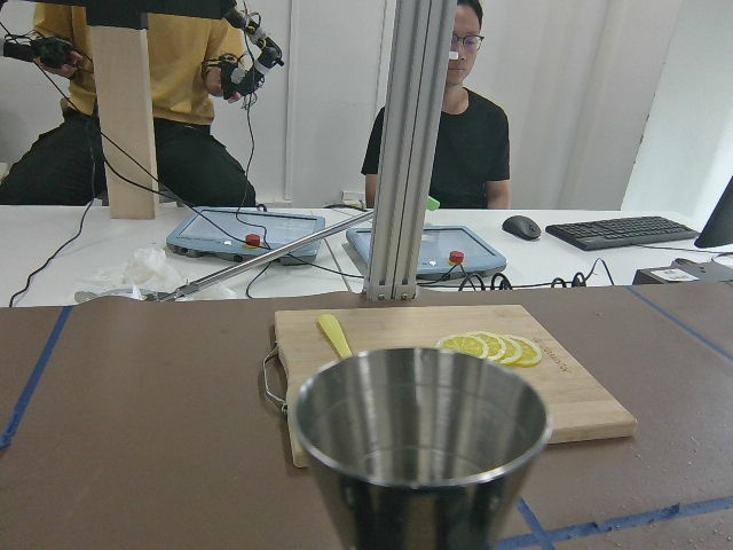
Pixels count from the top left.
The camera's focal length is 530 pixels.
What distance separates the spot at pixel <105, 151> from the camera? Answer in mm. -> 1125 millimetres.
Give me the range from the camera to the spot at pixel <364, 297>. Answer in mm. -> 711 millimetres.
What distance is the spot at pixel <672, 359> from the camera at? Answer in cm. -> 66.0 centimetres.
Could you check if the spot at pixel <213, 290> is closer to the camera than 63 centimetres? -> No.
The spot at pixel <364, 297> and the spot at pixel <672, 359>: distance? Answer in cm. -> 39.4 centimetres.
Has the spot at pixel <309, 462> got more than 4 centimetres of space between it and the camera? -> Yes.
